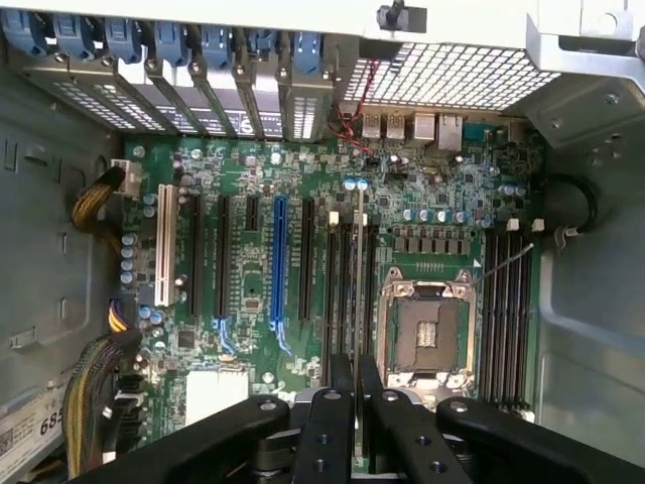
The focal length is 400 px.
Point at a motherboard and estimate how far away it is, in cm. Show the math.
Position in the image: (274, 257)
Opposite edges: (121, 290), (483, 266)
Apparent size = sqrt((483 - 121)^2 + (290 - 266)^2) = 363 px
True size ≈ 27.5 cm
Distance = focal length * true size / apparent size = 400 * 27.5 / 363 = 30.3 cm
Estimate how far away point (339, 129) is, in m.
0.29
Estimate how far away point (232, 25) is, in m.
0.15
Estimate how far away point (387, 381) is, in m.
0.30
